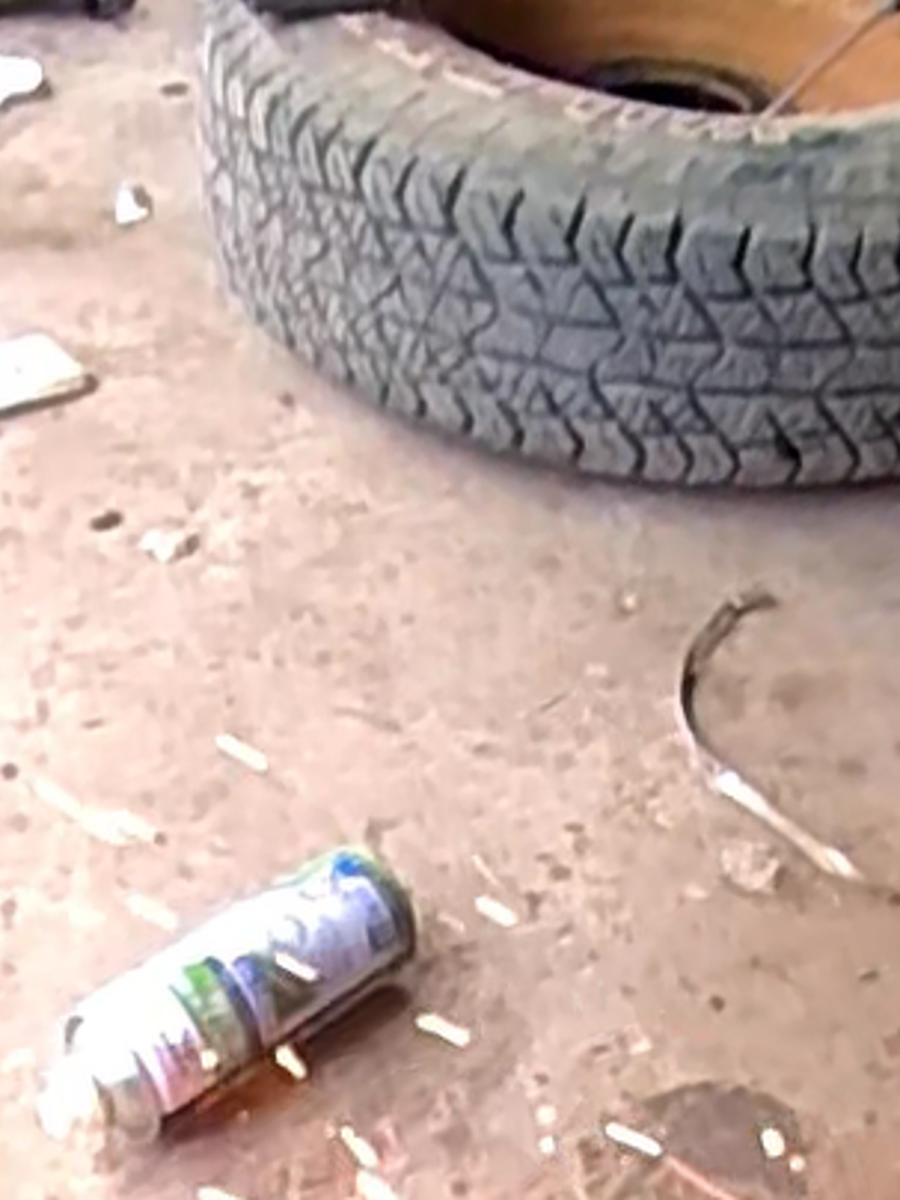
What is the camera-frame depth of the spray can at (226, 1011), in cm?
86.6
